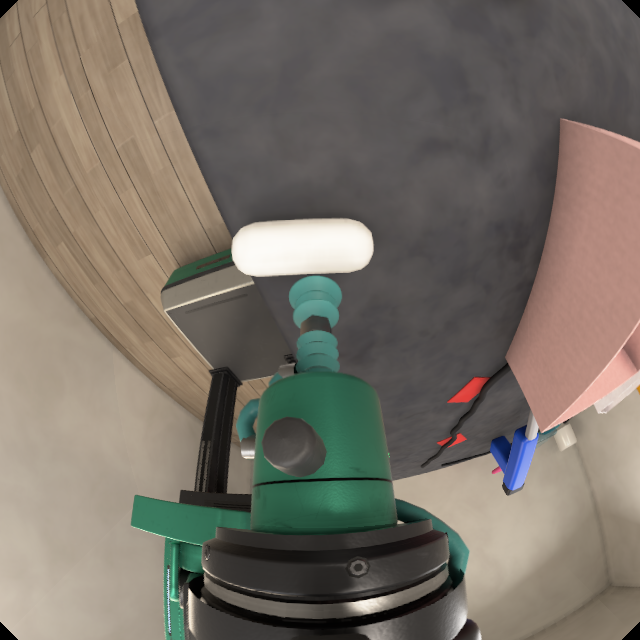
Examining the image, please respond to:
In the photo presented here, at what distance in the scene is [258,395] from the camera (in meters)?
1.70

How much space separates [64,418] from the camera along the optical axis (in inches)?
31.55

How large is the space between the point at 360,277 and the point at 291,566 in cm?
19.0

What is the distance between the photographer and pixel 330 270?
157 millimetres

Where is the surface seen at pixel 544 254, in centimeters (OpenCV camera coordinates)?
(21.4, -6.2, 18.3)

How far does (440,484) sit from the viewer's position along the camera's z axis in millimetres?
1950

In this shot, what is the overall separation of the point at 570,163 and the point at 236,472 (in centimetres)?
286.2

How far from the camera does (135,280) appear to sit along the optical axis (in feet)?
3.25

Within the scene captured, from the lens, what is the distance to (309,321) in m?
0.10

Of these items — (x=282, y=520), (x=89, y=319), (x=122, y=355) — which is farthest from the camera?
(x=122, y=355)

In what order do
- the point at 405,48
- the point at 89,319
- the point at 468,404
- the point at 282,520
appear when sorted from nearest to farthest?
the point at 282,520, the point at 405,48, the point at 468,404, the point at 89,319

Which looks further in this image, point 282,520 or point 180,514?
point 180,514

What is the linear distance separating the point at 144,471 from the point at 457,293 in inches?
72.61

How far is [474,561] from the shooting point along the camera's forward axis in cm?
131.6

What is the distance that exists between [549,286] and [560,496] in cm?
294.0

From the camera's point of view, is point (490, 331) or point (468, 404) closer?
point (490, 331)

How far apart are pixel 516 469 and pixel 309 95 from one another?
78.7cm

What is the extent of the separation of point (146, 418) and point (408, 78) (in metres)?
1.92

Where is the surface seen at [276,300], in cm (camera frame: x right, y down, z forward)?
(-3.5, -1.6, 21.2)

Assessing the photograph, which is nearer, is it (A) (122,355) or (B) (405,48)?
(B) (405,48)

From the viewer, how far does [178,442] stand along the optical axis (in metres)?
1.62

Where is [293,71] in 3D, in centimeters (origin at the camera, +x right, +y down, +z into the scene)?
(-1.4, -13.4, 9.8)

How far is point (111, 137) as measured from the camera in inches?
21.92
